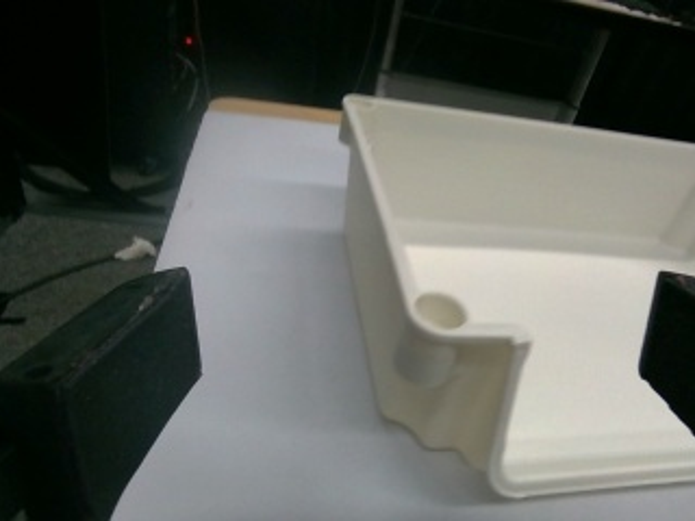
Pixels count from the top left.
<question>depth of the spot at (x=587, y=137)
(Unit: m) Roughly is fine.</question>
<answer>about 0.31 m</answer>
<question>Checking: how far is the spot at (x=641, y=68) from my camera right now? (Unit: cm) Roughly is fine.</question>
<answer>about 205 cm</answer>
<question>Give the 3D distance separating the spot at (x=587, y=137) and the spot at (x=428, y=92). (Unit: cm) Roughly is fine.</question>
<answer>about 153 cm</answer>
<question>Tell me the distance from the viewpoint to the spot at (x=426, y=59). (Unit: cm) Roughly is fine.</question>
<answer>about 172 cm</answer>
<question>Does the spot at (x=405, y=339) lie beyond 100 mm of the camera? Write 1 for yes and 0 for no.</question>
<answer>1</answer>
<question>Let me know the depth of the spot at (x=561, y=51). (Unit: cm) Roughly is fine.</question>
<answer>about 169 cm</answer>
